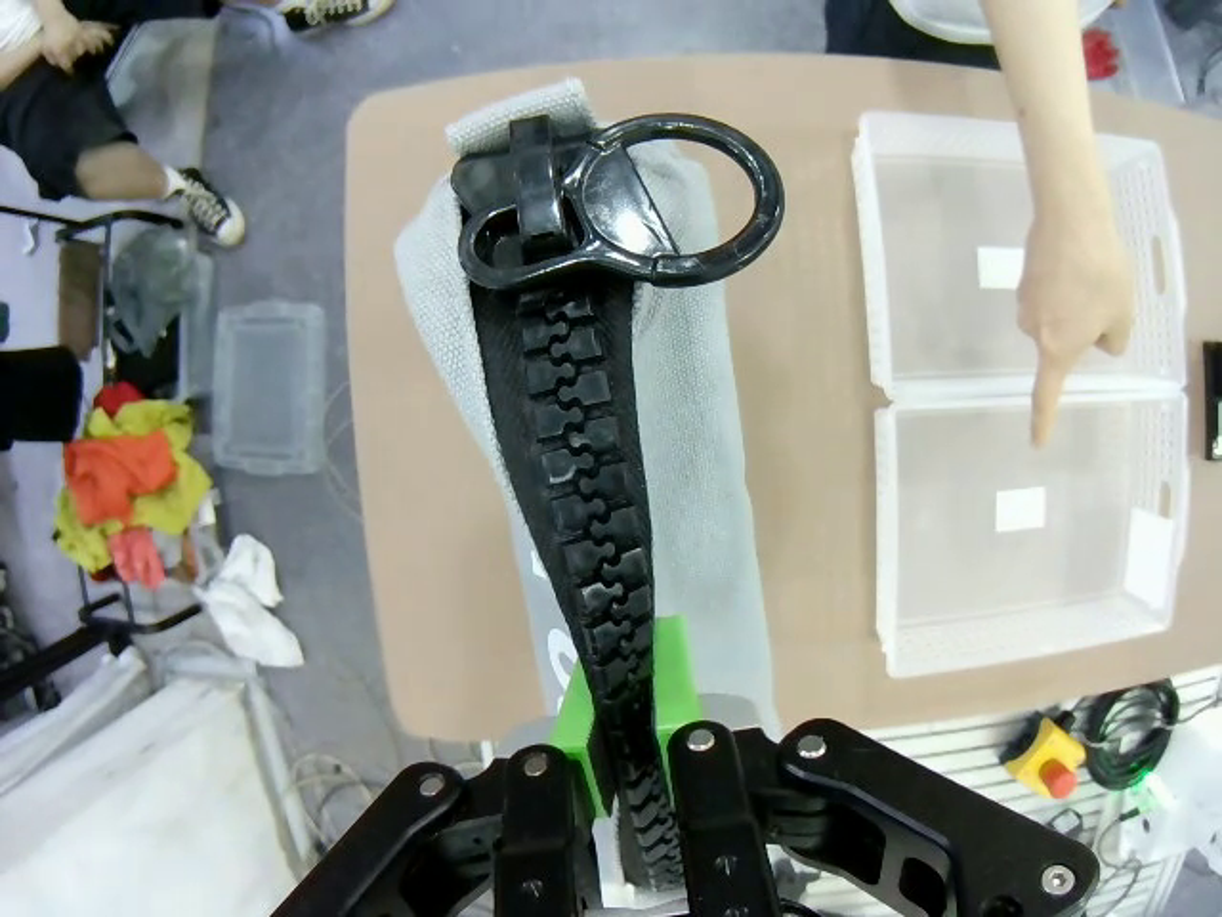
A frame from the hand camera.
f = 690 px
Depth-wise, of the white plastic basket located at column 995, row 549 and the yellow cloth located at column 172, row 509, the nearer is the white plastic basket.
